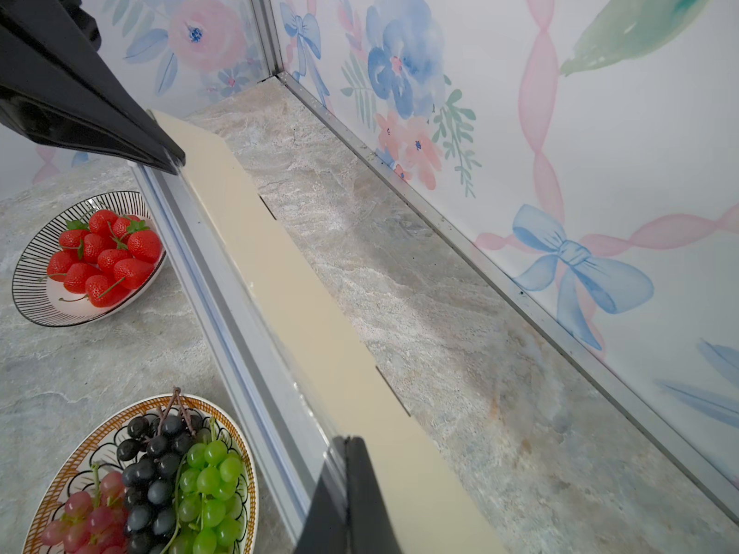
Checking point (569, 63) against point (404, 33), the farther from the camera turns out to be point (404, 33).
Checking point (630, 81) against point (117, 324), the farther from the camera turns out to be point (117, 324).
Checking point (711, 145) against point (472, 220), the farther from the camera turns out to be point (472, 220).
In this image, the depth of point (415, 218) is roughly 46.2 cm.
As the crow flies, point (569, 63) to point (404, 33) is 20.0 cm.
